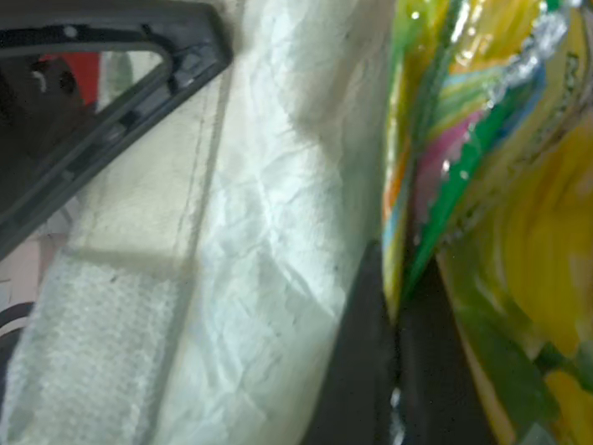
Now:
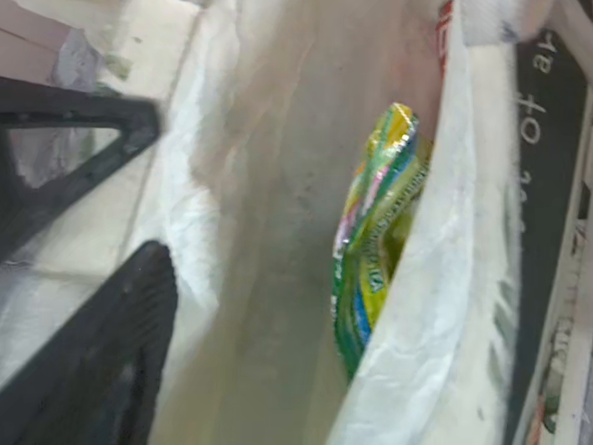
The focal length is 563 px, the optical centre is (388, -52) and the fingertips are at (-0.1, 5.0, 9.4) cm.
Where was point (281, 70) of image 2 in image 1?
out of view
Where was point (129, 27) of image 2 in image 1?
out of view
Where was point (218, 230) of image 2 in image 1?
[340, 203]
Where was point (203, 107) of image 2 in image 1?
[297, 9]
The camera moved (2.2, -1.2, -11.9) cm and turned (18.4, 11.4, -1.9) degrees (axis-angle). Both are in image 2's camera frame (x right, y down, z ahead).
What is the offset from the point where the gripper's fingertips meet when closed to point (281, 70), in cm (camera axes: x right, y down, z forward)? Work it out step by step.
In image 1: out of view, so can't triangulate
Depth ≈ 27.3 cm
Right of the camera ≈ -5.2 cm
Down from the camera ≈ 5.5 cm
From the fingertips = (right, down, depth) − fingertips = (-5.2, 5.5, 27.3) − (-0.1, 5.0, 9.4) = (-5.1, 0.5, 17.9) cm
Would closing now pinch that exact spot? no
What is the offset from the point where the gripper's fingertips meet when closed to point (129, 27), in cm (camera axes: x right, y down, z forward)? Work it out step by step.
In image 1: out of view, so can't triangulate
Depth ≈ 23.5 cm
Right of the camera ≈ -10.8 cm
Down from the camera ≈ 3.1 cm
From the fingertips = (right, down, depth) − fingertips = (-10.8, 3.1, 23.5) − (-0.1, 5.0, 9.4) = (-10.7, -1.9, 14.1) cm
Would closing now pinch that exact spot? no
